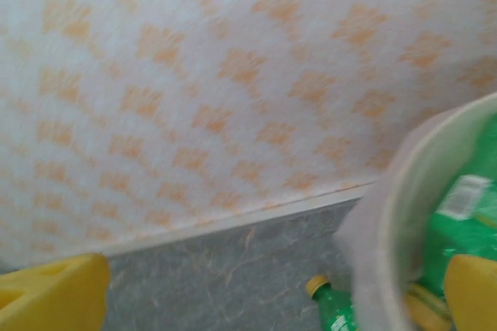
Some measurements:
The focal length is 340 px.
If the gripper's shell got scuffed by the green bottle near column 339, row 327, which side, left or right in the camera's view, would the scuff most likely be on?
=> right
Pushed sideways the short way to the frame's border, which border does the green bottle near column 339, row 327 hit, right or left?
=> right
